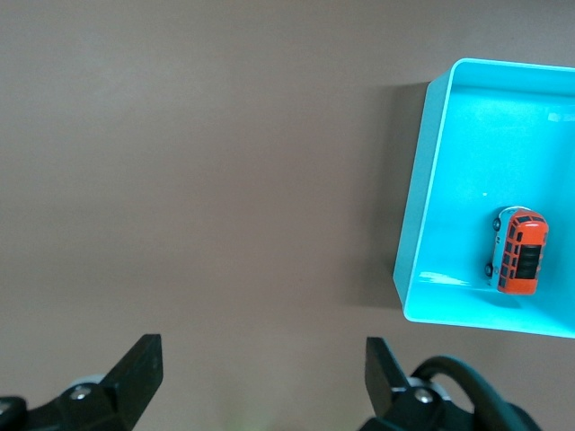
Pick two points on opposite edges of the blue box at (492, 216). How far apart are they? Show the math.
Actual size ~ 32.1 cm
Opposite edges: (482, 327), (507, 62)
Size in the image = sqrt((507 - 482)**2 + (327 - 62)**2) = 266 px
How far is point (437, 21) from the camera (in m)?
0.46
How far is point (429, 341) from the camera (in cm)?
57.0
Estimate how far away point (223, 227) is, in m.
0.53
